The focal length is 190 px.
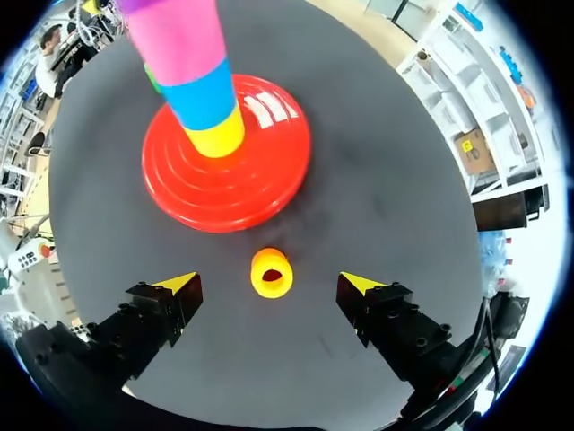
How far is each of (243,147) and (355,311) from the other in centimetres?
14.5

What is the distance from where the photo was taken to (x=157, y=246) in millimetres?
162

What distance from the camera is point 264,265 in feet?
0.388

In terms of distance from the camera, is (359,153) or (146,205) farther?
(359,153)

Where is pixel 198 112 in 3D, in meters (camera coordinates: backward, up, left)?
(-0.092, 0.056, 0.044)

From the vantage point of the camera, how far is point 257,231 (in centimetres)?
17.1

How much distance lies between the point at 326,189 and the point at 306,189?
0.065 ft

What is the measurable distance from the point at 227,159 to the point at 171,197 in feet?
0.192

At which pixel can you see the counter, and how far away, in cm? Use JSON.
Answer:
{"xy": [386, 180], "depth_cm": 18.6}

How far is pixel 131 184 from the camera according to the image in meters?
0.167

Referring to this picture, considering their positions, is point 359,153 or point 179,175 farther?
point 359,153

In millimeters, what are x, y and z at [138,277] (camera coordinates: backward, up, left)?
(-156, -72, 149)

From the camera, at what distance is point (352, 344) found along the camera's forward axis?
0.161 meters

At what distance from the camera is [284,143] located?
159mm

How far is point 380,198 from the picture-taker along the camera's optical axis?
0.183 meters

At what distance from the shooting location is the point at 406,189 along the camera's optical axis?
7.37 inches

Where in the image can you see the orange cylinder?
[271,274]

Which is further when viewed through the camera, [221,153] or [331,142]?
[331,142]

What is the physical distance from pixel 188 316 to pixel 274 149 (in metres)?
0.140
